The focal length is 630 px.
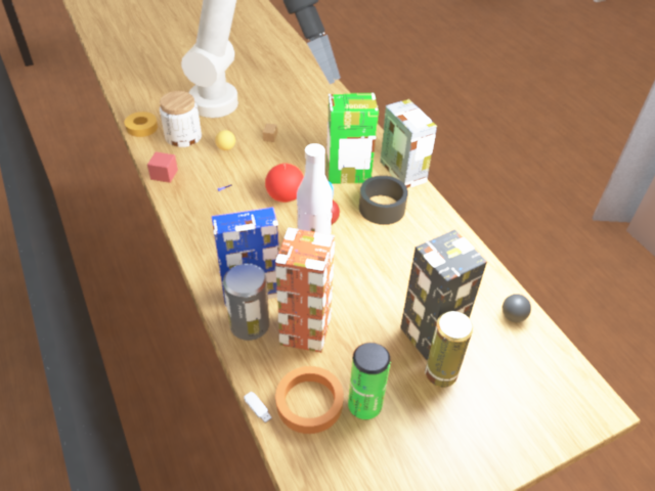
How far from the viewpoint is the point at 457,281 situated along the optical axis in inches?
35.09

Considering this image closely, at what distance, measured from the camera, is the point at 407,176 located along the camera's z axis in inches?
50.55

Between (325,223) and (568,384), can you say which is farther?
(325,223)

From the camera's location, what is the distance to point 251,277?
0.97 meters

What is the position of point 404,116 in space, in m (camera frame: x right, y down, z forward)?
(0.153, -0.256, 1.239)

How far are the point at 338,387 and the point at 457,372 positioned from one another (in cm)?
18.6

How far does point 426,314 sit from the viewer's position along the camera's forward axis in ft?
3.15

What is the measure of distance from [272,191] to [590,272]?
4.560ft

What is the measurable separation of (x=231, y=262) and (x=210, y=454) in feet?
2.84

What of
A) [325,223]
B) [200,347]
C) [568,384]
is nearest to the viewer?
[568,384]

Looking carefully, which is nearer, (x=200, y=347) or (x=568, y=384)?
(x=568, y=384)

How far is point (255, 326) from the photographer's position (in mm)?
1012

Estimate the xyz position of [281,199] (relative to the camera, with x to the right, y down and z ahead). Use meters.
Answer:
(-0.089, -0.089, 1.239)

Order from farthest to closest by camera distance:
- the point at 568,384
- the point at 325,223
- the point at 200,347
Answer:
the point at 200,347 → the point at 325,223 → the point at 568,384

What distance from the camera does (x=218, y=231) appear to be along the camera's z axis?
3.150 feet

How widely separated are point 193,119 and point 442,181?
1341 millimetres

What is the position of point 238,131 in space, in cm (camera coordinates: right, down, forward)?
(-19.9, -25.7, 142.8)

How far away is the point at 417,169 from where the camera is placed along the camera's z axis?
4.208 ft

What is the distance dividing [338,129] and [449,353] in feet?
1.67

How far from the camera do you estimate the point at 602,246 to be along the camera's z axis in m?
2.24

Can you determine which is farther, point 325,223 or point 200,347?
point 200,347

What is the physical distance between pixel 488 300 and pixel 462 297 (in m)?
0.20

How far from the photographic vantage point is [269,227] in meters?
0.97
